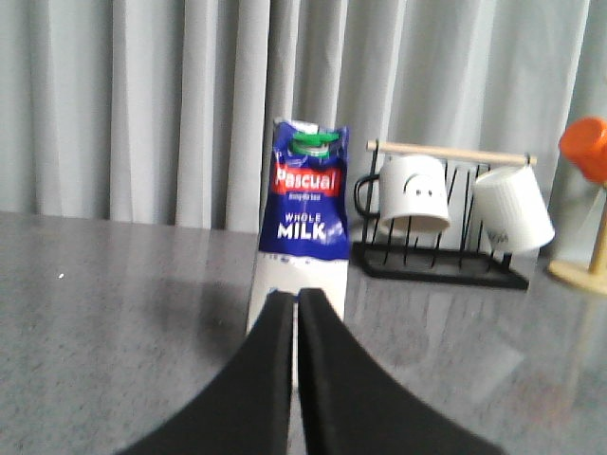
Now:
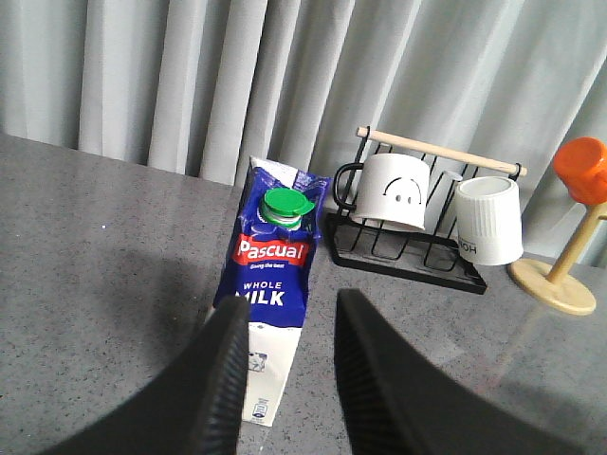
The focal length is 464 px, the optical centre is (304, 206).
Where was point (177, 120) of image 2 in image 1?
[199, 176]
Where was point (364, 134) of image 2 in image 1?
[374, 147]
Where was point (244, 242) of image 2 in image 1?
[280, 170]
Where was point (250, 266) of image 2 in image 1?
[289, 196]
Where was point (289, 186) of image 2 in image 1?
[313, 134]
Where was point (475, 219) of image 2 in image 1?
[499, 204]
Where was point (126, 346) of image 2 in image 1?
[176, 342]
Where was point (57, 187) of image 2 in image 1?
[94, 243]
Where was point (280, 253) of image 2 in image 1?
[314, 184]
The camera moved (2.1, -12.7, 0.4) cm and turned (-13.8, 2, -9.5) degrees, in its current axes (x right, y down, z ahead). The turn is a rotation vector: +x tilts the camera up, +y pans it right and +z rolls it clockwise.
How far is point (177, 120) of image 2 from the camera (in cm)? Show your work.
Same point in image 1: (199, 176)
Lens distortion: small
Corrected for the turn = (199, 176) rotated by (13.8, -2, 9.5) degrees = (192, 40)
Disparity in y = 40 - 120 = -80 px
Pixels from centre = 40 - 206 = -166 px
Depth = (focal length * move down - pixels from centre * move ahead) / disparity = (464 * (-12.7) - (-166) * 0.4) / (-80) = (-5892.8 - (-66.4)) / (-80) = -5826.4 / (-80) = 72.8 cm
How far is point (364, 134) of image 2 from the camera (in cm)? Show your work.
Same point in image 1: (374, 147)
Lens distortion: small
Corrected for the turn = (374, 147) rotated by (13.8, -2, 9.5) degrees = (380, 41)
Disparity in y = 41 - 134 = -93 px
Pixels from centre = 41 - 206 = -165 px
Depth = (focal length * move down - pixels from centre * move ahead) / disparity = (464 * (-12.7) - (-165) * 0.4) / (-93) = (-5892.8 - (-66)) / (-93) = -5826.8 / (-93) = 62.7 cm
